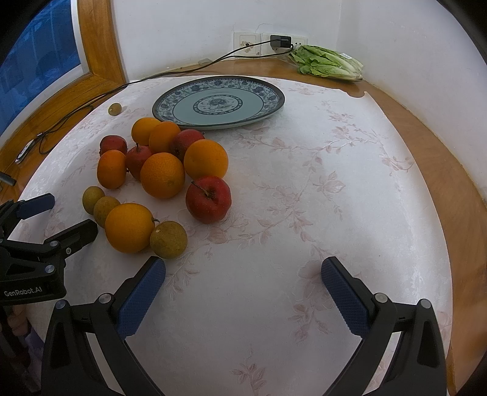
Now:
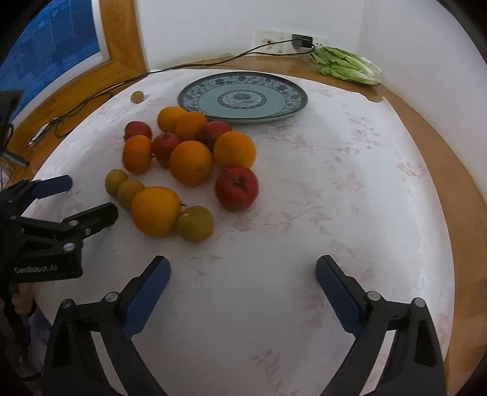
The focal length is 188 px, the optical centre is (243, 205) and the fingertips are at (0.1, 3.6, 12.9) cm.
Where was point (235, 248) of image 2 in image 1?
[211, 262]
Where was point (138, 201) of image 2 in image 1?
[111, 220]
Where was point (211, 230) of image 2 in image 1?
[184, 245]
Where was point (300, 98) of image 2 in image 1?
[277, 99]
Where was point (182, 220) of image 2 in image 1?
[153, 237]
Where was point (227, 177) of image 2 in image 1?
[197, 189]
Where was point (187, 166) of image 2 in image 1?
[157, 179]
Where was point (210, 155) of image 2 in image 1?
[180, 166]
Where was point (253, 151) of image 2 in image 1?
[224, 159]
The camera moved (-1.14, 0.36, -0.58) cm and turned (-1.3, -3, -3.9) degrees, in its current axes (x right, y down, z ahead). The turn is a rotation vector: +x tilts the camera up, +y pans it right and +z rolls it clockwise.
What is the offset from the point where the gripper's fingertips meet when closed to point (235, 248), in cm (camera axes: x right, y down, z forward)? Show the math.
Same point in image 1: (211, 262)
Lens distortion: too large to triangulate
Depth ≈ 12.3 cm
Right of the camera = (x - centre x) · depth / focal length = (235 - 243) · 12.3 / 188 = -0.5 cm
Down from the camera = (y - centre y) · depth / focal length = (248 - 205) · 12.3 / 188 = 2.8 cm
From the fingertips = (right, down, depth) - fingertips = (-0.5, 2.8, 12.3) - (0.1, 3.6, 12.9) = (-0.6, -0.8, -0.6) cm
Between the fingers? yes
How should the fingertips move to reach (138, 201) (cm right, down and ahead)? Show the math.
Same point in image 1: (111, 220)
Lens distortion: too large to triangulate
Depth ≈ 10.9 cm
Right of the camera ≈ -6.8 cm
Down from the camera ≈ -0.2 cm
From the fingertips = (right, down, depth) - fingertips = (-6.8, -0.2, 10.9) - (0.1, 3.6, 12.9) = (-6.9, -3.8, -2.0) cm
Between the fingers? no
